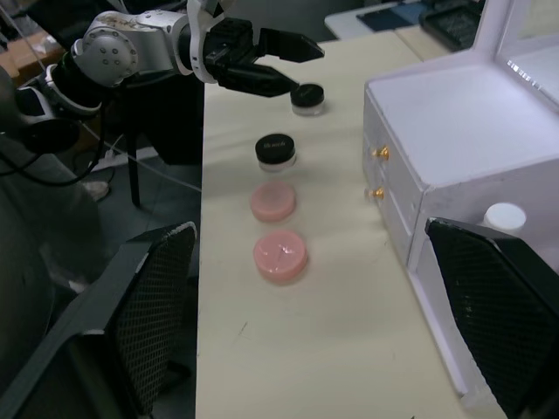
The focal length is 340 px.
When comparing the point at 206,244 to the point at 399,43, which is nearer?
the point at 206,244

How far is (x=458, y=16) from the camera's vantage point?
2.030ft

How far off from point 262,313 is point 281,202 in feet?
0.42

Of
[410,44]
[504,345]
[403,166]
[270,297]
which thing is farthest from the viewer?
[410,44]

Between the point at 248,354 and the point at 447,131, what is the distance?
24.6 centimetres

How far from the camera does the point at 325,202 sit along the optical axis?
0.40m

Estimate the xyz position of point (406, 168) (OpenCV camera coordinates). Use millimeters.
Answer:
(99, -30, 267)

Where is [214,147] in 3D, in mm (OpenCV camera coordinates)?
(-93, -85, 491)

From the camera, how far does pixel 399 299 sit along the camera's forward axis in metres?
0.31

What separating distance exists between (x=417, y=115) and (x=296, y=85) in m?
0.11

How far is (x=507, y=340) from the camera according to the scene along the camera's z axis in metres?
0.07

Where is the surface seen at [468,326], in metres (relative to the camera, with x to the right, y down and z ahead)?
(0.046, 0.029, 0.083)

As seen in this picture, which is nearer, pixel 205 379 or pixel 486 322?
pixel 486 322

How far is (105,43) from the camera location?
326 mm

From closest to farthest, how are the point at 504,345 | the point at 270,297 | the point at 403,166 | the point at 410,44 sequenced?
the point at 504,345, the point at 403,166, the point at 270,297, the point at 410,44

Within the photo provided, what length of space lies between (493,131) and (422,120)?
0.173 feet

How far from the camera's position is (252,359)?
288 millimetres

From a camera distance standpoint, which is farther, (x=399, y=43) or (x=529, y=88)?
(x=399, y=43)

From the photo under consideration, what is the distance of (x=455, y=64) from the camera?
1.072 feet

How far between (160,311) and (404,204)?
0.828ft

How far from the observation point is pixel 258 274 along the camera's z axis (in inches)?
13.52

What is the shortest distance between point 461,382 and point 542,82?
24.6 cm

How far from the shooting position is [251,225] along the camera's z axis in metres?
0.39
